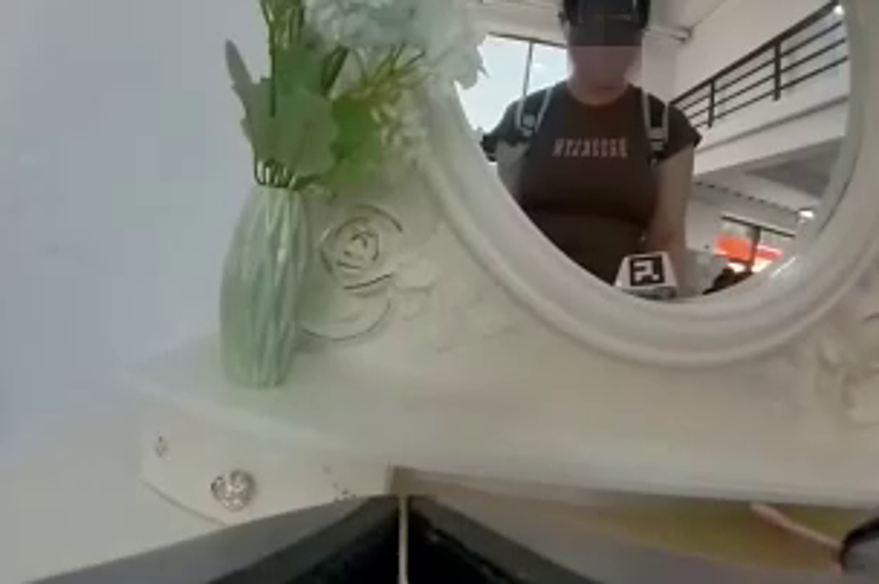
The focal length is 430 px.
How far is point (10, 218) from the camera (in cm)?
43.9
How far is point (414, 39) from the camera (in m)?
0.20
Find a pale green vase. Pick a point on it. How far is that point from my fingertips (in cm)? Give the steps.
Where the fingertips would meet: at (424, 477), depth: about 11.0 cm
Pale green vase: at (270, 247), depth: about 24.7 cm
Ahead = object depth - fingertip depth = 24.7 - 11.0 = 13.7 cm
Right of the fingertips: about -8.0 cm
Down from the fingertips: about -7.1 cm
Straight-line distance = sqrt(ahead^2 + right^2 + down^2) = sqrt(13.7^2 + (-8.0)^2 + (-7.1)^2) = 17.4 cm
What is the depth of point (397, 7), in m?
0.16
